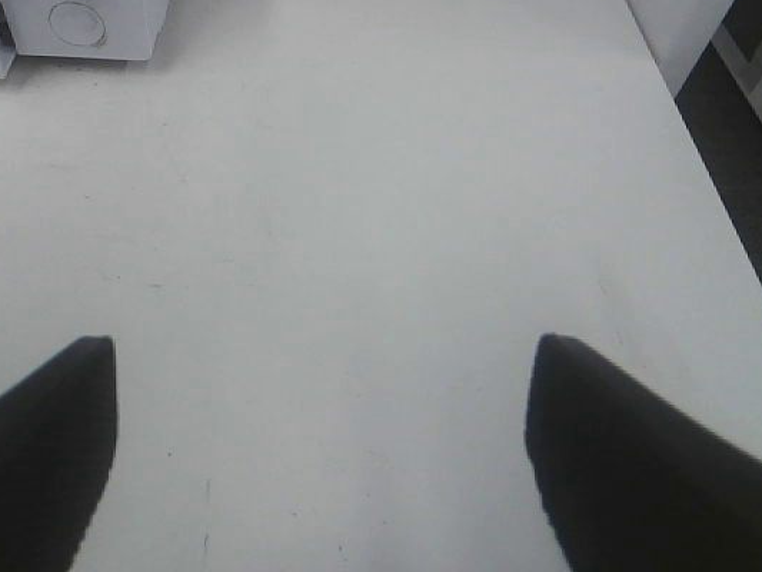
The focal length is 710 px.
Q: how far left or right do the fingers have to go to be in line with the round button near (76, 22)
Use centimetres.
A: I'd say 15.9 centimetres to the left.
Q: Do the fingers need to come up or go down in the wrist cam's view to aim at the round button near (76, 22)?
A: Should be up.
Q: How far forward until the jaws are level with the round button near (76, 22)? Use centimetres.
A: Approx. 39.5 centimetres.
